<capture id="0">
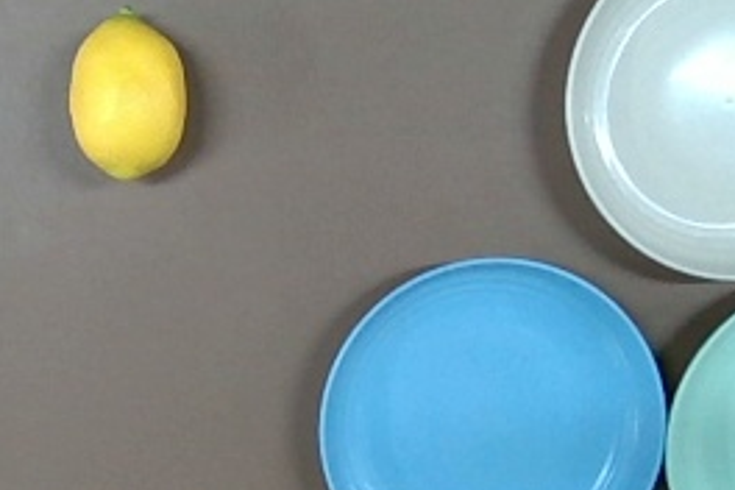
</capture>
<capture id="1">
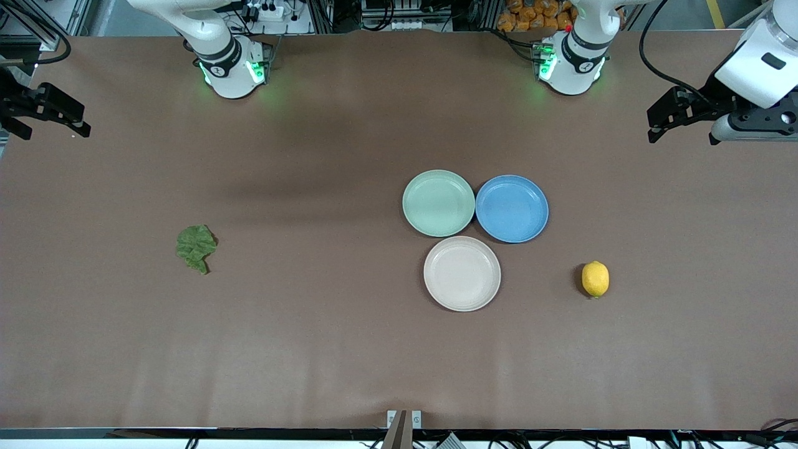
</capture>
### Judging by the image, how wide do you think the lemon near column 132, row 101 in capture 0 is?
Around 6 cm across.

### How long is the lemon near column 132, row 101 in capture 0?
I'd put the lemon near column 132, row 101 in capture 0 at 9 cm.

